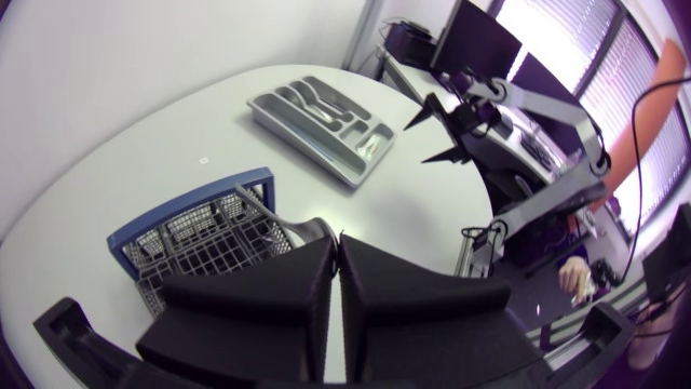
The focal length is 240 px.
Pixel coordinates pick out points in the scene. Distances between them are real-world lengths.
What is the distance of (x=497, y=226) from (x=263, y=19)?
0.93m

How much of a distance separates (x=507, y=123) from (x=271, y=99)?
1.27 m

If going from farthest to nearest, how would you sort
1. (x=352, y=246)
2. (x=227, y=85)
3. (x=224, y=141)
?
(x=227, y=85), (x=224, y=141), (x=352, y=246)

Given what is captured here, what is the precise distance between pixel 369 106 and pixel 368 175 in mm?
345

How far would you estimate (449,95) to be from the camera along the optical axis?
1.25m

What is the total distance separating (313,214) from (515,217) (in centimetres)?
44.1

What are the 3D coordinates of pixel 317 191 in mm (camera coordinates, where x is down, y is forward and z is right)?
(35, 541, -39)

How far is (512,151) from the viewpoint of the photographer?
1110mm

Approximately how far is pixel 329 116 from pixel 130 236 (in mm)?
635

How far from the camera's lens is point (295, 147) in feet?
1.99

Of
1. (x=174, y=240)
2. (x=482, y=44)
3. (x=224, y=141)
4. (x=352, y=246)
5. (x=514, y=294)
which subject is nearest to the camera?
(x=352, y=246)

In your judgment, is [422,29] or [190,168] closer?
[190,168]

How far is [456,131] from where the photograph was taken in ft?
1.47

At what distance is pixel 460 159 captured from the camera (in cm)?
46.0

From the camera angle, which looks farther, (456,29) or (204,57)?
(456,29)

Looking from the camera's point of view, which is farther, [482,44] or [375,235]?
[482,44]

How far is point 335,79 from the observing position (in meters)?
0.92

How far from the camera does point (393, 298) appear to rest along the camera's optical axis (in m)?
0.04

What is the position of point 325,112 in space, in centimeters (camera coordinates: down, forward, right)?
(-19.3, 72.9, -3.0)

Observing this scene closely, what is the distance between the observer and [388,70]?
1.44m

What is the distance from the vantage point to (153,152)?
1.522ft

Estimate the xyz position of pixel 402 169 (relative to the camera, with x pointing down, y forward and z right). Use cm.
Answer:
(-2.0, 67.9, 19.0)

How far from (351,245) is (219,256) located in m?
0.26
